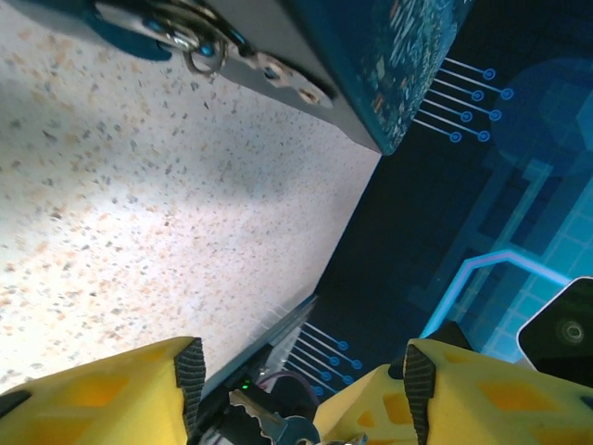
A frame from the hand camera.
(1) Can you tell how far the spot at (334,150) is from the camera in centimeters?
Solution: around 33.7 centimeters
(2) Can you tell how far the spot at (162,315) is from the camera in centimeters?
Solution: around 19.7 centimeters
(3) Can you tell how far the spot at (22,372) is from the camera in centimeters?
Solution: around 12.7 centimeters
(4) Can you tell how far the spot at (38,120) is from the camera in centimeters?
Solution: around 9.1 centimeters
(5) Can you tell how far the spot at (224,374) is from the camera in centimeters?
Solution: around 37.4 centimeters
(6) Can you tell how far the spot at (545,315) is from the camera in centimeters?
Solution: around 13.5 centimeters
